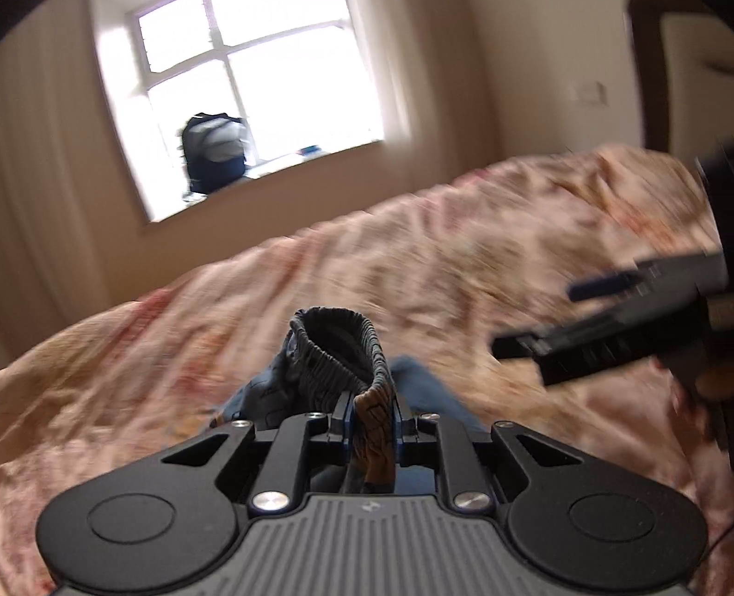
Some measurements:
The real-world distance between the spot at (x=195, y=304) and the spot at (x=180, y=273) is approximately 135 centimetres.
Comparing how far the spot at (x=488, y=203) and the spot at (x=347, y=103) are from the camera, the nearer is the spot at (x=488, y=203).
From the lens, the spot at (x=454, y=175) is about 161 centimetres away.
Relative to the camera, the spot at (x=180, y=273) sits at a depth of 159 centimetres.
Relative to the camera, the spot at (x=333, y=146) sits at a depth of 162 centimetres.
